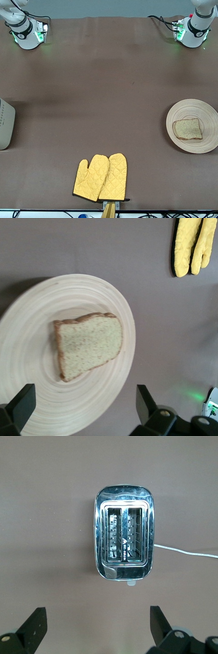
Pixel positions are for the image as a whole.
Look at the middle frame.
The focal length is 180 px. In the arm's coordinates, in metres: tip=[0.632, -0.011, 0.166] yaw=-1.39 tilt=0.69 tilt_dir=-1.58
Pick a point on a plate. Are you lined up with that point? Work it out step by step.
Plate: pixel (18, 368)
Going straight down, the gripper lands at: (29, 352)
Gap right in the picture ~ -0.021 m
Gap up in the picture ~ -0.019 m
Picture right, in the arm's axes = (cos(yaw), sin(yaw)) = (cos(-1.39), sin(-1.39)) = (0.180, -0.984)
Picture up, in the arm's axes = (-sin(yaw), cos(yaw)) = (0.984, 0.180)
Move = gap right * picture right + gap up * picture up = -0.021 * (0.180, -0.984) + (-0.019) * (0.984, 0.180) = (-0.022, 0.017) m
Target = tip + move = (0.632, -0.011) + (-0.022, 0.017) = (0.610, 0.006) m
Distance to move = sqrt((-0.022)**2 + 0.017**2) = 0.028 m
Lined up (within 0.02 m)? 0.028 >= 0.02, so no
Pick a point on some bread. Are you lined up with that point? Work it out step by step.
Bread: pixel (88, 344)
Going straight down, the gripper lands at: (29, 352)
Gap right in the picture ~ 0.108 m
Gap up in the picture ~ -0.006 m (measured in the arm's xy plane; from this camera angle, the point appears above the landing spot)
Picture right, in the arm's axes = (cos(yaw), sin(yaw)) = (cos(-1.39), sin(-1.39)) = (0.180, -0.984)
Picture up, in the arm's axes = (-sin(yaw), cos(yaw)) = (0.984, 0.180)
Move = gap right * picture right + gap up * picture up = 0.108 * (0.180, -0.984) + (-0.006) * (0.984, 0.180) = (0.014, -0.107) m
Target = tip + move = (0.632, -0.011) + (0.014, -0.107) = (0.646, -0.118) m
Distance to move = sqrt(0.014**2 + (-0.107)**2) = 0.108 m
Lined up (within 0.02 m)? 0.108 >= 0.02, so no
